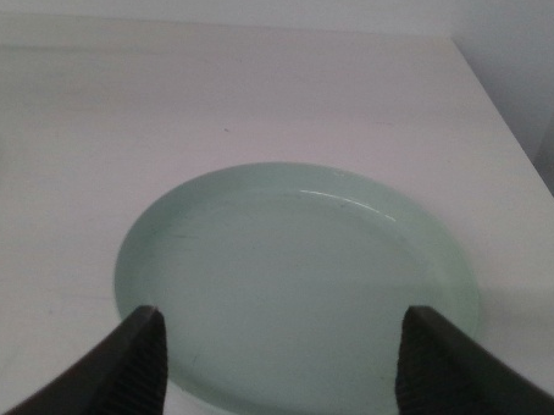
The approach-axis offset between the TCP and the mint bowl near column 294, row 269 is 18 centimetres.
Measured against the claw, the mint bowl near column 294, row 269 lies right.
